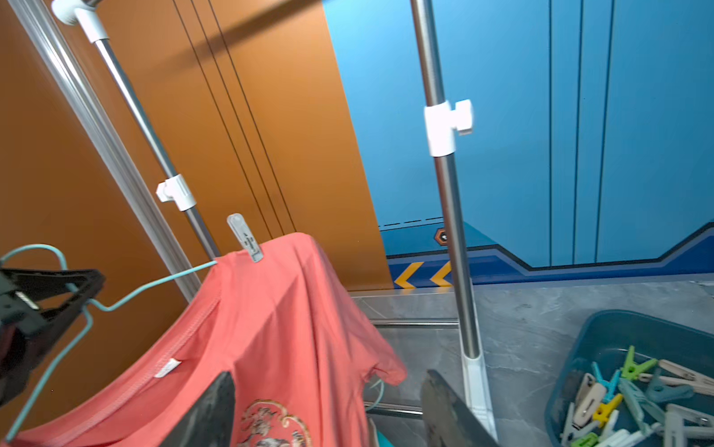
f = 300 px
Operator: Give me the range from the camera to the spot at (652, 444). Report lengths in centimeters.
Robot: 39.6 cm.
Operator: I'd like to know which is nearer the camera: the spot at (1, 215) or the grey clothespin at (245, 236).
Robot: The grey clothespin at (245, 236).
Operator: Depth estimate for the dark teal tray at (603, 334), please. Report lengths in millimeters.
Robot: 493 mm.
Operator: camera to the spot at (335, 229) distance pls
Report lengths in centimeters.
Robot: 71.6 cm.
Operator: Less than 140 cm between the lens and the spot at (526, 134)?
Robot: Yes.
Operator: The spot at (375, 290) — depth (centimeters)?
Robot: 77.1 cm.
